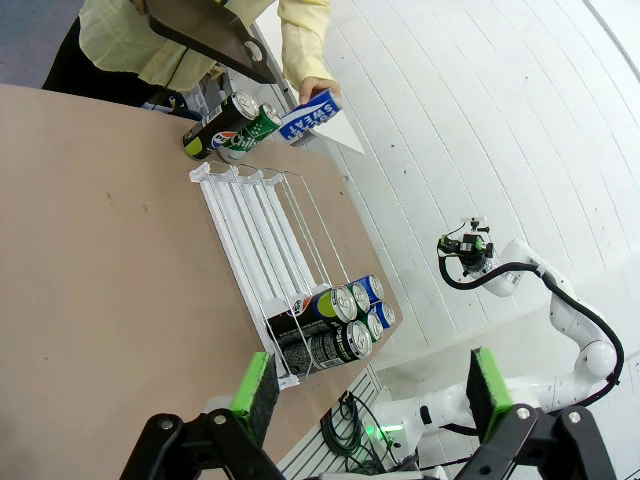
Width of the dark-labelled can seen at (x=323, y=312) please. Roughly is fine. Tell me briefly.
It's about 5 centimetres across.
Tell me the distance between the camera and the dark-labelled can seen at (x=323, y=312). Roughly is fine. Tell me briefly.
Depth: 50 centimetres.
Tell me how long the dark-labelled can seen at (x=323, y=312) is, end to end. Roughly is fine. Tell me briefly.
It's 14 centimetres long.
